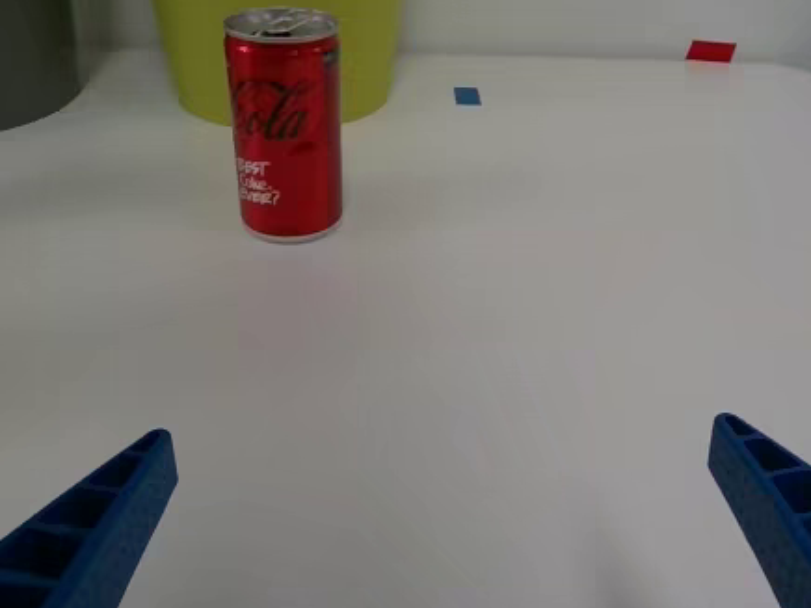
Q: How wide is the red can, so I know how far to open the claw?
A: 5.0 cm
Q: How far is the red can from me, looking through this camera?
A: 32.7 cm
Q: I'm curious how long the red can is.
A: 10.9 cm
